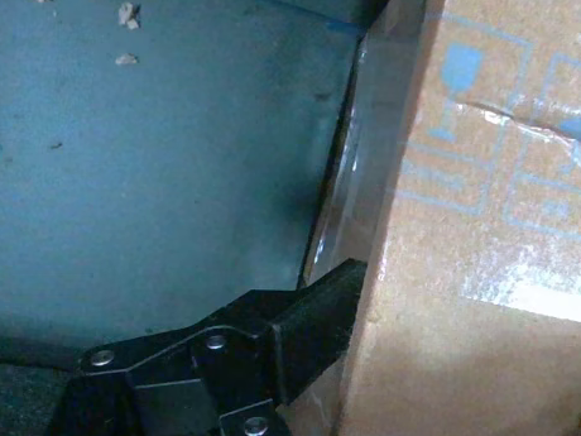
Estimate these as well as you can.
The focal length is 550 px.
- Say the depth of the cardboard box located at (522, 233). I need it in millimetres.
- about 106mm
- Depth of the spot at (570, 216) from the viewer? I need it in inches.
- about 4.2in
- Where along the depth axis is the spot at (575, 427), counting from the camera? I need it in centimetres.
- about 10.8cm
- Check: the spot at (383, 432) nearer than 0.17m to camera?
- yes
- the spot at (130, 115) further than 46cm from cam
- no
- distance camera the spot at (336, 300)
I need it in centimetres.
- about 12.8cm
